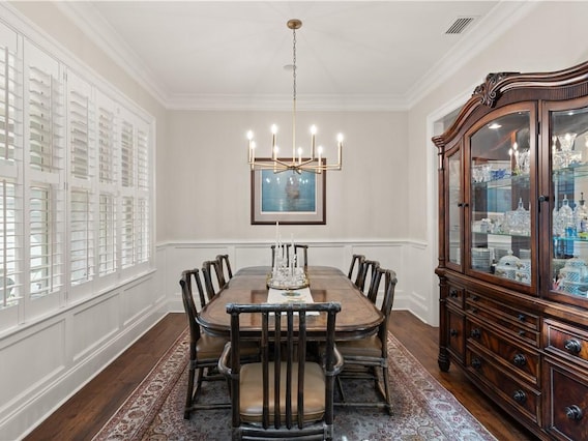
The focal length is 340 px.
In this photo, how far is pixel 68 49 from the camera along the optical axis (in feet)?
8.47

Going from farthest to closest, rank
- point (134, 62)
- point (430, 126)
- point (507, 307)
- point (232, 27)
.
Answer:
1. point (430, 126)
2. point (134, 62)
3. point (232, 27)
4. point (507, 307)

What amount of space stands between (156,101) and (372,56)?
2691 mm

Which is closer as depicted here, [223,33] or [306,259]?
[223,33]

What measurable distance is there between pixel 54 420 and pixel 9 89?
2.10 m

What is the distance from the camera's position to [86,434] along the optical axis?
210 centimetres

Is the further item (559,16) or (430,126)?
(430,126)

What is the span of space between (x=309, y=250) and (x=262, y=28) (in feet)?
9.34

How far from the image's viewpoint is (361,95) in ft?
15.5

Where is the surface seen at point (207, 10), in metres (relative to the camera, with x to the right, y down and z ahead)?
(-0.69, -1.68, 2.74)

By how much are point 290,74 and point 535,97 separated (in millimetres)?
2679

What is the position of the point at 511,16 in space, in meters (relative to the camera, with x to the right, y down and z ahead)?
(1.71, -1.60, 2.72)

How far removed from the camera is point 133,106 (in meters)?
3.70

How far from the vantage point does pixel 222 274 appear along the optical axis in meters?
3.34

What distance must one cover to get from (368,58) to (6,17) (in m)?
3.01

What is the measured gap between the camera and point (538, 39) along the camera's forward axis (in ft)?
8.19

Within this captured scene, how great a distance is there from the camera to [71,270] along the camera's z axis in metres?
2.61

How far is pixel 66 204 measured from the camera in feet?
8.28

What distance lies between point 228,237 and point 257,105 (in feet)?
6.21

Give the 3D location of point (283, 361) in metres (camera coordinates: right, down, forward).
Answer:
(-0.07, 0.91, 2.22)

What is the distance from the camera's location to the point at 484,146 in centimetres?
249

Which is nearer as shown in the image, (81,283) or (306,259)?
(81,283)

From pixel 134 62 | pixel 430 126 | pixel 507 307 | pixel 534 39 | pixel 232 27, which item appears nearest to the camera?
pixel 507 307
